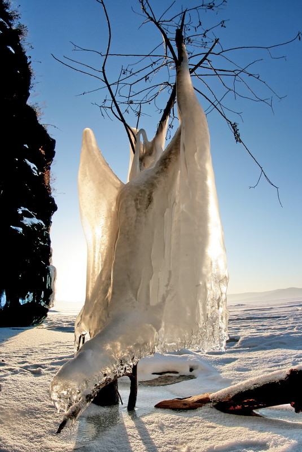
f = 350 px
the depth at the ice sculpture? Tell me briefly. Answer: Depth: 1.90 metres.
Tell me the distance from the viewpoint to point (x=171, y=295). Answer in a sentence. Answer: It's 1.79 metres away.
Estimate the distance that separates point (x=121, y=334) and the ice sculpture @ (x=147, y=254). Tell me briefly. Answer: ~0.45 metres
Check whether the distance from the camera to point (x=127, y=197) is below 0.9 metres. Yes or no? Answer: no
Is point (x=151, y=305) less than 2.4 metres from the camera? Yes or no? Answer: yes
the depth at point (x=121, y=334)? Tell me briefly. Answer: Looks like 1.65 metres.
